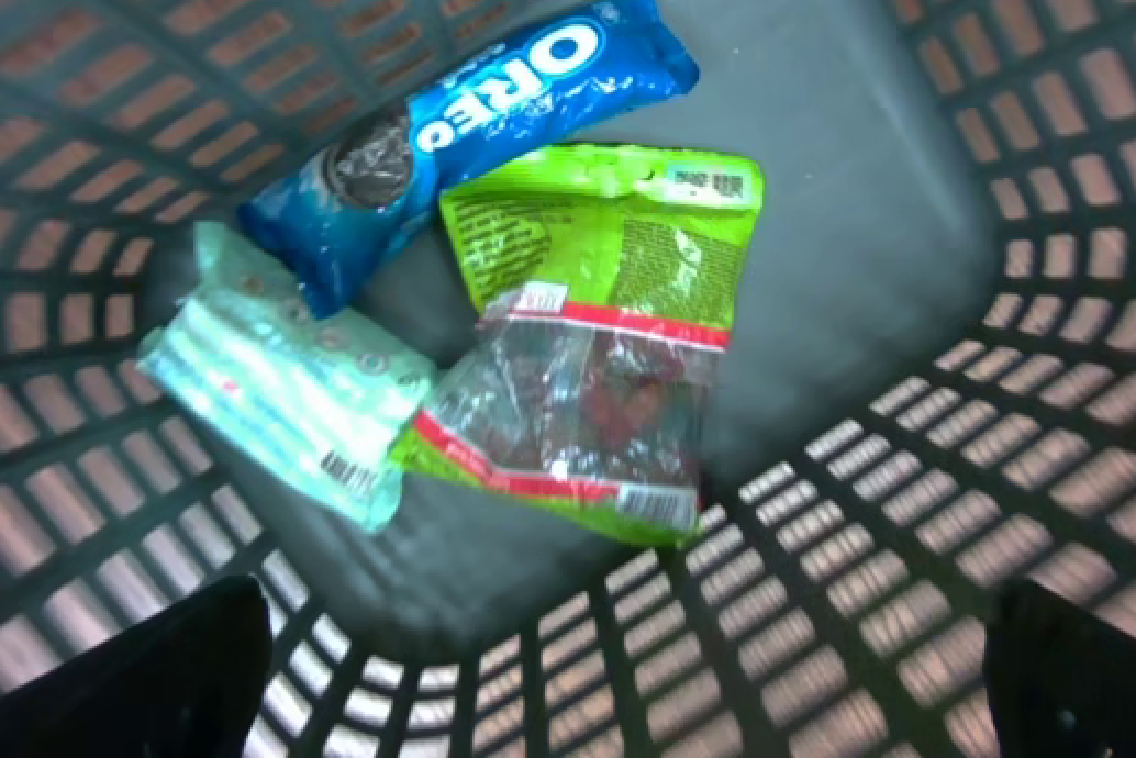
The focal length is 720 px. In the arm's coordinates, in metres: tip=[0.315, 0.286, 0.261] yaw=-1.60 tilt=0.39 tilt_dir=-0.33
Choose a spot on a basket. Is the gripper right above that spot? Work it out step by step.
Basket: pixel (1018, 407)
Where the gripper would land: (555, 403)
Error right in the image ≈ 0.170 m
Error up in the image ≈ 0.005 m
Image right, in the arm's axes = (cos(yaw), sin(yaw)) = (cos(-1.60), sin(-1.60)) = (-0.029, -1.000)
Image up, in the arm's axes = (-sin(yaw), cos(yaw)) = (1.000, -0.029)
Move = error right · image right + error up · image up = 0.170 · (-0.029, -1.000) + 0.005 · (1.000, -0.029) = (0.000, -0.170) m
Goal = tip + move = (0.315, 0.286) + (0.000, -0.170) = (0.315, 0.116) m
Length of the move = √(0.000² + (-0.170)²) = 0.170 m
Lined up (within 0.02 m)? 0.170 ≥ 0.02, so no
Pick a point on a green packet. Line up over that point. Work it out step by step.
Green packet: pixel (598, 229)
Where the gripper would land: (555, 403)
Error right in the image ≈ 0.017 m
Error up in the image ≈ 0.072 m
Image right, in the arm's axes = (cos(yaw), sin(yaw)) = (cos(-1.60), sin(-1.60)) = (-0.029, -1.000)
Image up, in the arm's axes = (-sin(yaw), cos(yaw)) = (1.000, -0.029)
Move = error right · image right + error up · image up = 0.017 · (-0.029, -1.000) + 0.072 · (1.000, -0.029) = (0.072, -0.019) m
Goal = tip + move = (0.315, 0.286) + (0.072, -0.019) = (0.387, 0.267) m
Length of the move = √(0.072² + (-0.019)²) = 0.074 m
Already lined up (within 0.02 m)? 0.074 ≥ 0.02, so no
